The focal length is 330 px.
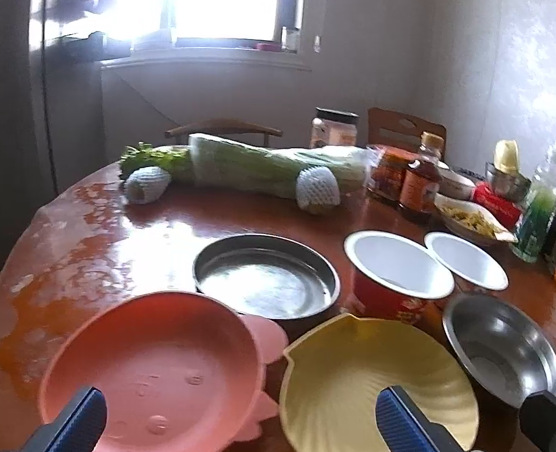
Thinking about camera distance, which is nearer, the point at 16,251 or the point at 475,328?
the point at 475,328

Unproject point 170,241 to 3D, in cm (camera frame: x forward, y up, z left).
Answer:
(36.9, -1.6, 12.4)

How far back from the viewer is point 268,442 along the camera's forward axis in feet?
0.557

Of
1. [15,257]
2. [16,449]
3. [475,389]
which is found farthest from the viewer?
[15,257]

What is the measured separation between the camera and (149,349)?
21.5 cm

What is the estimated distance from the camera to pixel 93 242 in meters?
0.350

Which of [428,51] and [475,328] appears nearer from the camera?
[475,328]

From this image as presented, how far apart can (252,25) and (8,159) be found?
1175 mm

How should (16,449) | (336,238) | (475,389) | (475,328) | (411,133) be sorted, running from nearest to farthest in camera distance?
(16,449) → (475,389) → (475,328) → (336,238) → (411,133)

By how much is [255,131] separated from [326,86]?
1.363 feet

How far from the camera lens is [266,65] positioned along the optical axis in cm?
135.8

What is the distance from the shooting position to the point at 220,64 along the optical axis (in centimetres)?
131.7

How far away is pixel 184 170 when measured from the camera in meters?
0.492

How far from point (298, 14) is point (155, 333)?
5.029 ft

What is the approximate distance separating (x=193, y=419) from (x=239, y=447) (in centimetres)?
3.4

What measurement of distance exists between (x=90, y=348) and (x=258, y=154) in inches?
14.43

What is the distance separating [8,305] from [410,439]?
338 mm

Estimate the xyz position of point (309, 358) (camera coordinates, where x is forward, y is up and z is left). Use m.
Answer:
(0.215, -0.091, -0.023)

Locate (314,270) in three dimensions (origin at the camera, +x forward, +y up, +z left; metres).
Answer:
(0.341, -0.046, -0.039)

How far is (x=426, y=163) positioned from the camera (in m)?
0.508

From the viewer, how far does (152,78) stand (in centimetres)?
126.8

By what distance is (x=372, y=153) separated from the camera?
544 mm

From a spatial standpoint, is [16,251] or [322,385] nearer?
[322,385]
